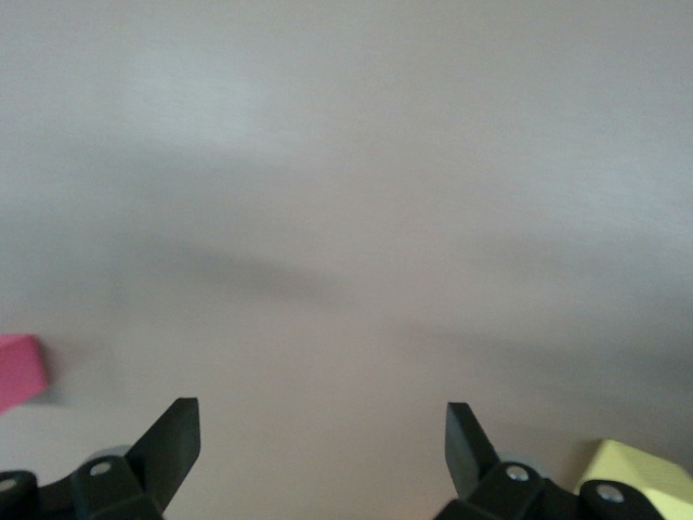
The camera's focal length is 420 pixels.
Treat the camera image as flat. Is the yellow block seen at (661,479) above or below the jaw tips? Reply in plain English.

The yellow block seen at (661,479) appears below the jaw tips in the camera image.

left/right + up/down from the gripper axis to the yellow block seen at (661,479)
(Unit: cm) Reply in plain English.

The alignment correction needed for the yellow block seen at (661,479) in the gripper's frame is 25.1 cm to the right and 11.8 cm down.

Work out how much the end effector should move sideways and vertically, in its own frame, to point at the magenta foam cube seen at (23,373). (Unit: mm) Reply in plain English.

In gripper coordinates, pointing the fingers straight at the magenta foam cube seen at (23,373) calls for a shift of 306 mm to the left and 63 mm down.

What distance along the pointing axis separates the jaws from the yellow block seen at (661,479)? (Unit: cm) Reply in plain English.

The axial distance from the jaws to the yellow block seen at (661,479) is 14.9 cm.

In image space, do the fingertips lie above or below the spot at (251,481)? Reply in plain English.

The fingertips appear above the spot at (251,481) in the photo.

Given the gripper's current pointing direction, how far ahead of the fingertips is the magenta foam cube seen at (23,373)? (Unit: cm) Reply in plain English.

The fingertips would draw even with the magenta foam cube seen at (23,373) after a forward move of 23.3 cm.

